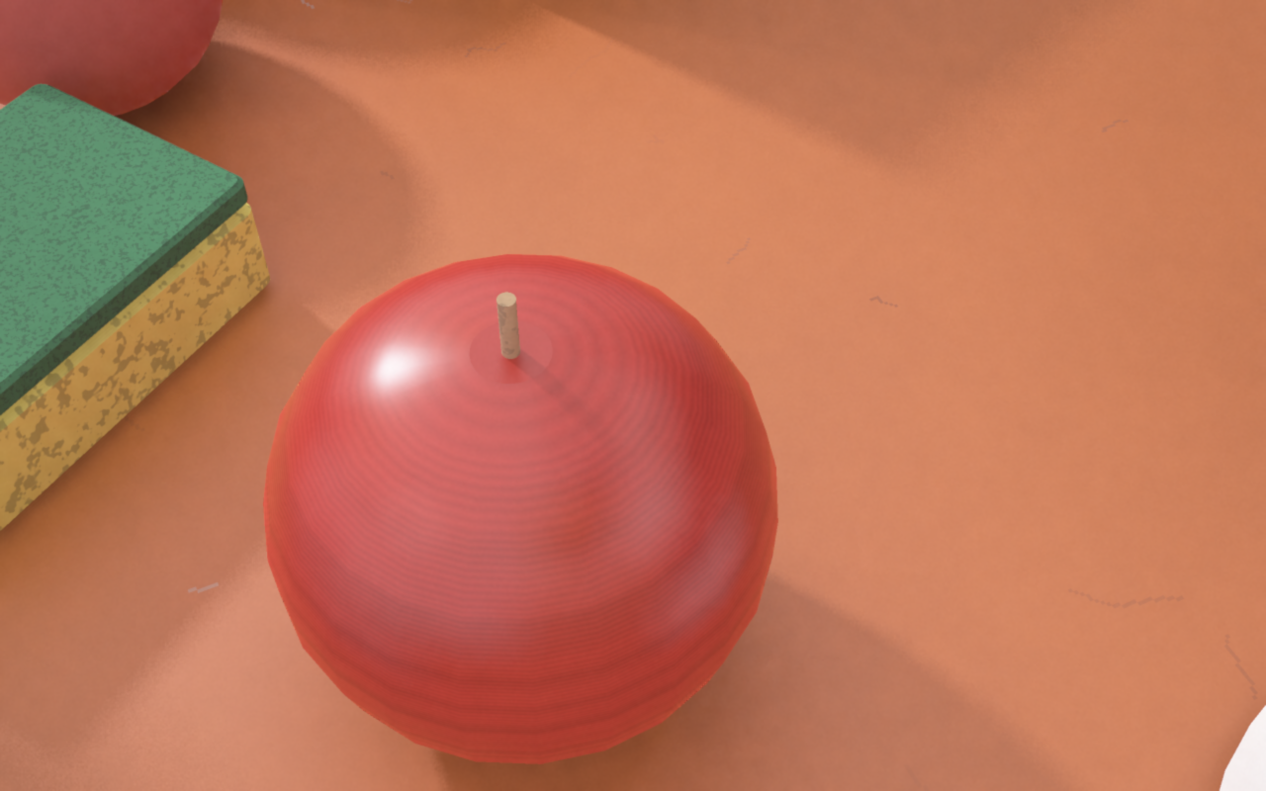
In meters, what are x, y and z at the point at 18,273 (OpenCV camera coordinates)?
(-0.110, -0.022, 0.250)

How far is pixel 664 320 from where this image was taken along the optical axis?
0.197m

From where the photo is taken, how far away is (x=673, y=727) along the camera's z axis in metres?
0.228

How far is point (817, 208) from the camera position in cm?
30.5

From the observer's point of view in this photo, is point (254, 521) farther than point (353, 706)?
Yes

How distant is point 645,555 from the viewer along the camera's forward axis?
179 millimetres

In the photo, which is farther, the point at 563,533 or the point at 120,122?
the point at 120,122

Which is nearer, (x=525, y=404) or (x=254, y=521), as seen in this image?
(x=525, y=404)

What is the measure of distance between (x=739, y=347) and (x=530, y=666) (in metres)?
0.116

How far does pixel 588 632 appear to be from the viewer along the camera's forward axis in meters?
0.179

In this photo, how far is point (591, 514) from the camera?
17.7 centimetres

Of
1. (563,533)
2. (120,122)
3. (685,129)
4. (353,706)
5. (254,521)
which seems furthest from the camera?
(685,129)

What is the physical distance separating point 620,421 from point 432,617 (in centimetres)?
3.5

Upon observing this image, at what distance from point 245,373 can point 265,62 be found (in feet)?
0.321

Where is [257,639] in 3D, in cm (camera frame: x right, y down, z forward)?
(-6.4, 4.2, 23.7)

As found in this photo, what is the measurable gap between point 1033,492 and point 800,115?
11.3 centimetres

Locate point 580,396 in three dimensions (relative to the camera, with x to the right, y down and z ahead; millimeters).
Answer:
(-7, 0, 182)

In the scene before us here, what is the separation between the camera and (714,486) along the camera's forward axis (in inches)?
7.34

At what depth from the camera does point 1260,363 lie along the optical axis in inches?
10.96

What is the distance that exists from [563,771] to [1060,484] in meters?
0.107

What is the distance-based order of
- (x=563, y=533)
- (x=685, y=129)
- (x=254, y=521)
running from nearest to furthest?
(x=563, y=533)
(x=254, y=521)
(x=685, y=129)

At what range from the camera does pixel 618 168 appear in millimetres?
313

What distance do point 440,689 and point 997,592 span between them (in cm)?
10.9
